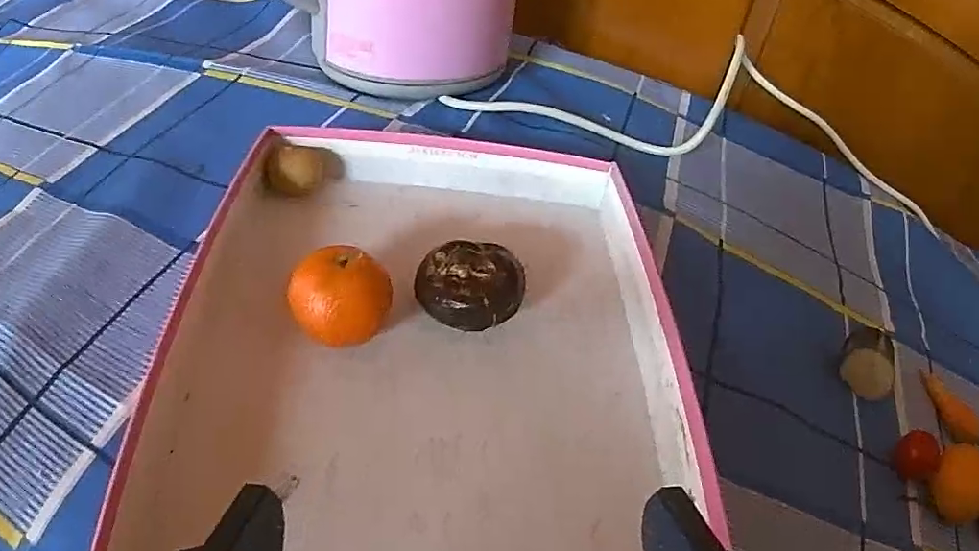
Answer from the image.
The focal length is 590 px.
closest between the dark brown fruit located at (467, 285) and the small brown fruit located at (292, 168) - the dark brown fruit
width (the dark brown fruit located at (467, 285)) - 4.4 centimetres
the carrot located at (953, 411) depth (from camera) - 25.7 centimetres
